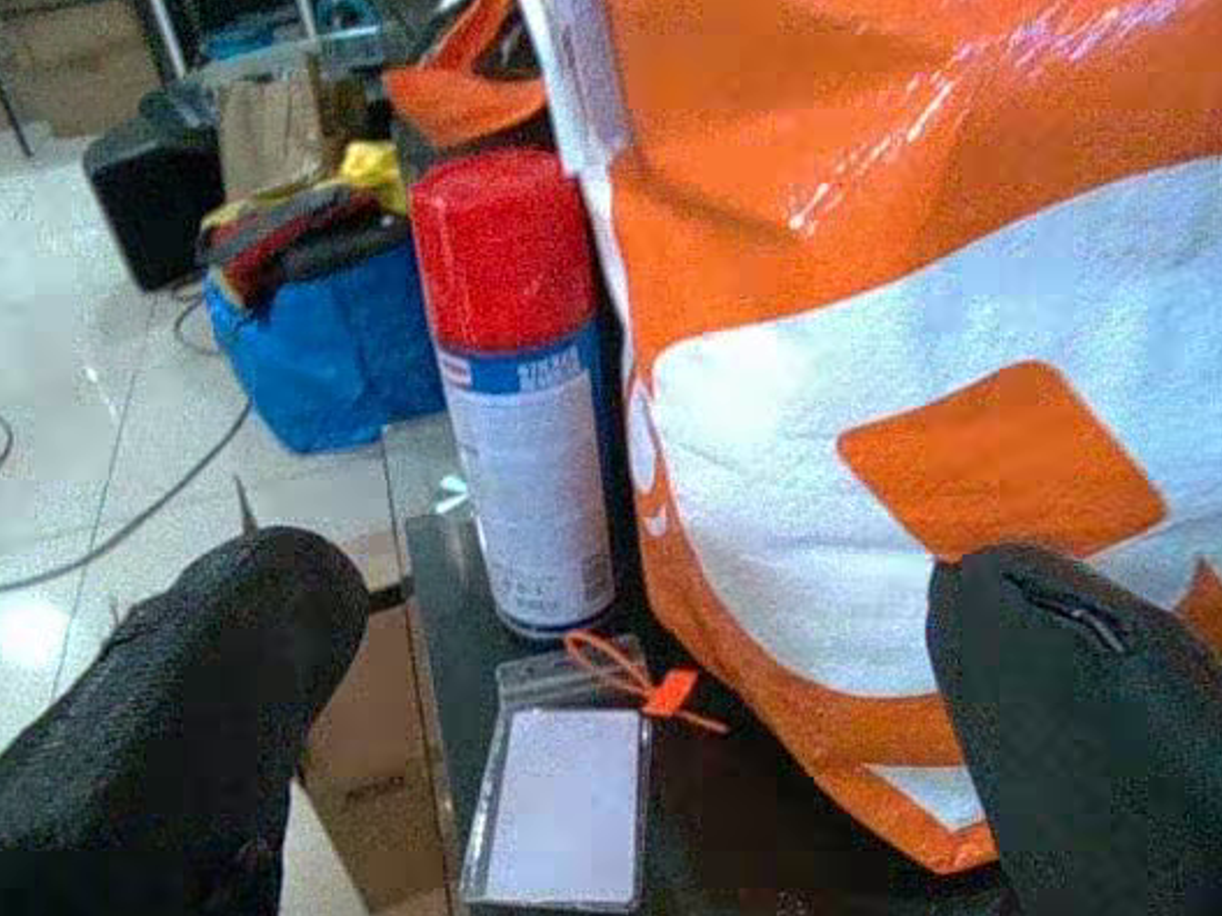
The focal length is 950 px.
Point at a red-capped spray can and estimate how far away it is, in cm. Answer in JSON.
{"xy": [499, 216], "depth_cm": 28.6}
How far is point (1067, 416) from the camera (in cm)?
20.1
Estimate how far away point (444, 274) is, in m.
0.30
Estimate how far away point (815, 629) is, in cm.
25.4
